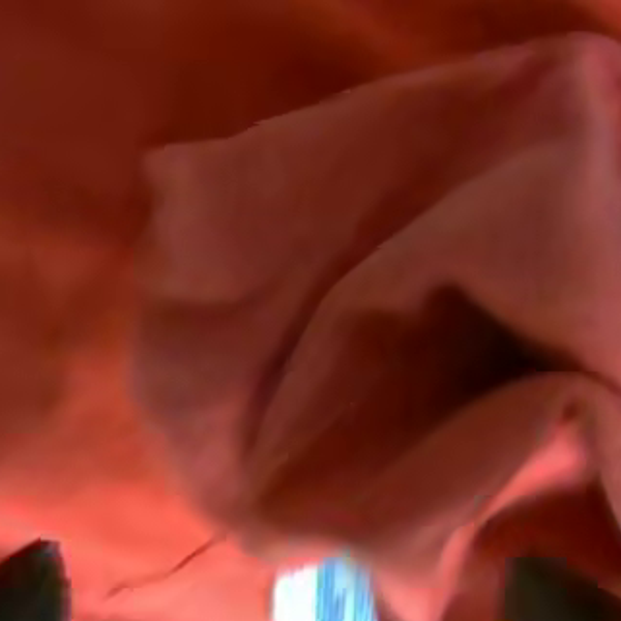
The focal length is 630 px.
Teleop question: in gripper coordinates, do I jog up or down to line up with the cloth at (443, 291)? Up.
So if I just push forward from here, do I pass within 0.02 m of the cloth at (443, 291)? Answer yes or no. No.
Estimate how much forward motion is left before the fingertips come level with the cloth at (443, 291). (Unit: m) 0.034 m.
